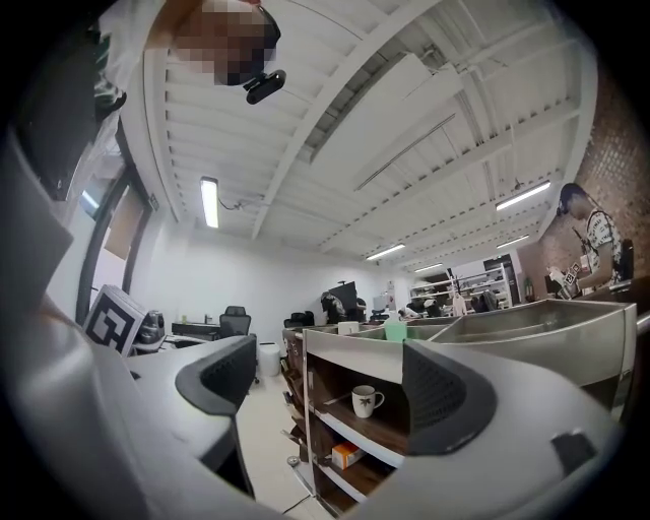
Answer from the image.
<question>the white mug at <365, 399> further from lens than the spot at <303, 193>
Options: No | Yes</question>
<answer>No</answer>
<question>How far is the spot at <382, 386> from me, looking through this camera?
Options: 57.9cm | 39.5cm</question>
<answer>57.9cm</answer>
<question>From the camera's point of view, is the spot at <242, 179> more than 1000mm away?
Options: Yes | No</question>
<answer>Yes</answer>
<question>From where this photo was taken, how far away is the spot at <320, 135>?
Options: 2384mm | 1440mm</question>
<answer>1440mm</answer>
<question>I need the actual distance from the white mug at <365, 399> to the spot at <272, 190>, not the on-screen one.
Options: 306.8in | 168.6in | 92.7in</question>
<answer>92.7in</answer>
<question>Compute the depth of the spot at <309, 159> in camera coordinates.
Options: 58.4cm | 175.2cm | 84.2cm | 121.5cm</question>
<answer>175.2cm</answer>
